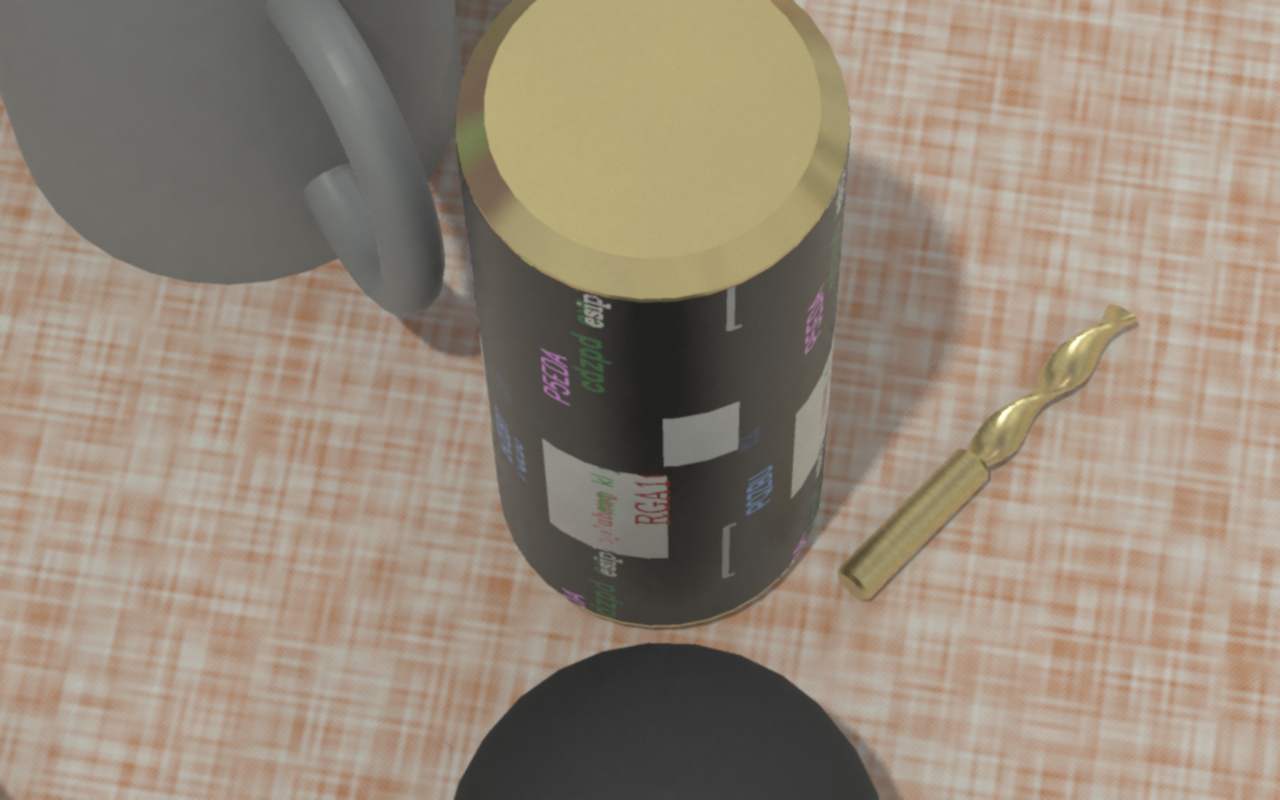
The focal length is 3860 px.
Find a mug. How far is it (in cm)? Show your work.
Pixel: (242, 133)
Edges: (24, 158), (441, 158)
Size in the image = 441 - 24 = 417 px
Real size: about 7.0 cm
Distance from the camera = focal length * real size / size in the image = 3860 * 7.0 / 417 = 64.8 cm
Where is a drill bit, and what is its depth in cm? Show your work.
Pixel: (974, 461)
Edges: (847, 589), (1125, 310)
Size in the image = sqrt((1125 - 847)^2 + (589 - 310)^2) = 394 px
Real size: about 6.8 cm
Distance from the camera = focal length * real size / size in the image = 3860 * 6.8 / 394 = 66.6 cm
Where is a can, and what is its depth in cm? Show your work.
Pixel: (656, 290)
Edges: (477, 313), (835, 313)
Size in the image = 835 - 477 = 358 px
Real size: about 5.1 cm
Distance from the camera = focal length * real size / size in the image = 3860 * 5.1 / 358 = 55.0 cm
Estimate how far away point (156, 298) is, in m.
0.652
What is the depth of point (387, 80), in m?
0.616
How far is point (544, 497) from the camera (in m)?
0.589
